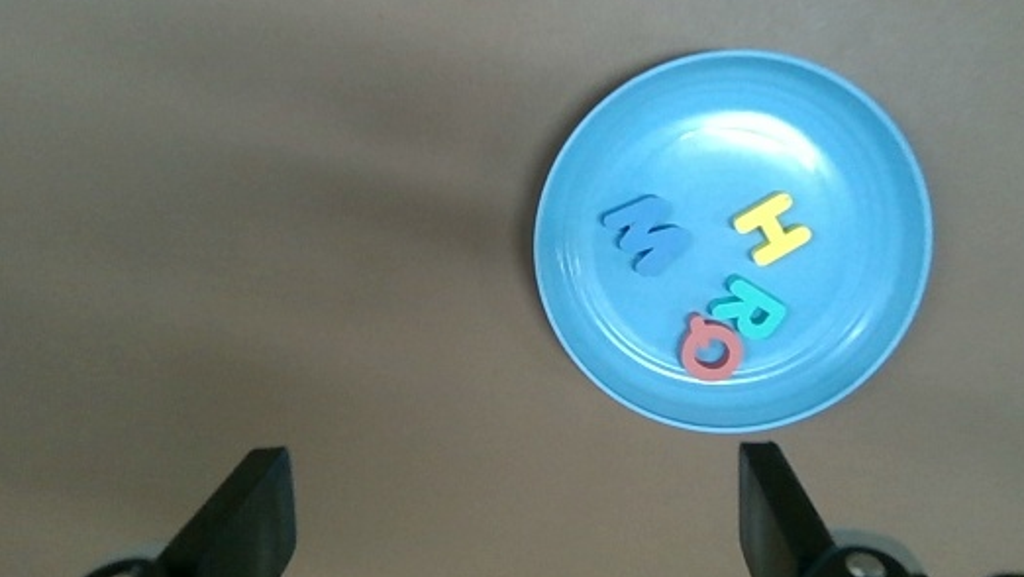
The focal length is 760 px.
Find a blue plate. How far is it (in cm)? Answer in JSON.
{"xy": [734, 238], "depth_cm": 39.5}
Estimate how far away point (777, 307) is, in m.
0.394
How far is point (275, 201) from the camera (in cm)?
40.3
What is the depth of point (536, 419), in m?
0.421
